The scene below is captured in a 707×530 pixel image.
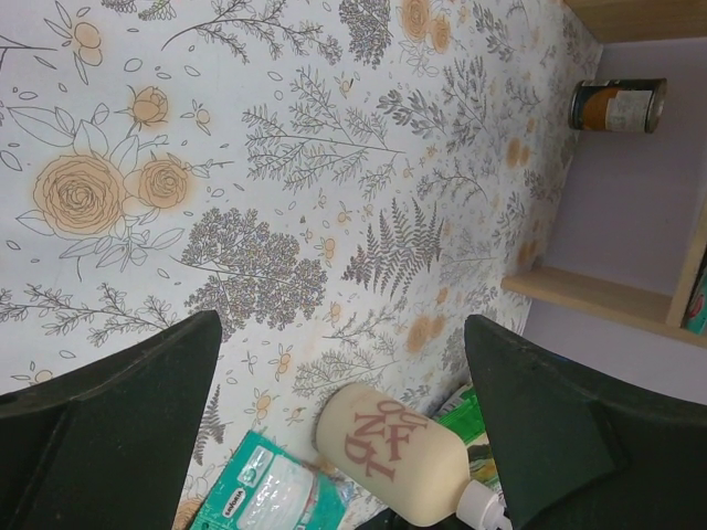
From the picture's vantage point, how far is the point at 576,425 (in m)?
0.078

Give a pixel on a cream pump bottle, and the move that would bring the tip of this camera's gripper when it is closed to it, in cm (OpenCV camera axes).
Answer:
(403, 453), offset (4.7, 12.4, 18.4)

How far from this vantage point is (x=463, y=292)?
1.788ft

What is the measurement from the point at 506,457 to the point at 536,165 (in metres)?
0.593

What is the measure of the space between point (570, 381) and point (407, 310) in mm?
371

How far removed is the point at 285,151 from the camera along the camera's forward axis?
0.946 feet

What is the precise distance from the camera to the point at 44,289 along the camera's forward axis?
20.5 centimetres

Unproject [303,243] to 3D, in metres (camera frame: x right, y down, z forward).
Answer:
(-0.031, -0.019, 0.322)

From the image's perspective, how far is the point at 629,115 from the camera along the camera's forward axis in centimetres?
60.4

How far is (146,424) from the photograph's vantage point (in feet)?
0.315

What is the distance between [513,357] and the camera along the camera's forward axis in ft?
0.348

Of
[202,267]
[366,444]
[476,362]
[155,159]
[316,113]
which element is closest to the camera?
[476,362]

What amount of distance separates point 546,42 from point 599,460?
1.978ft

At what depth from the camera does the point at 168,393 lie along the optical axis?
0.352ft

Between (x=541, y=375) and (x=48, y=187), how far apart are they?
214 millimetres

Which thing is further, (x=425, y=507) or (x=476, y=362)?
(x=425, y=507)

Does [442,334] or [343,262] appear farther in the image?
[442,334]

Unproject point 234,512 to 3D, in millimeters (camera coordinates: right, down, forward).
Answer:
(-83, 183, 322)
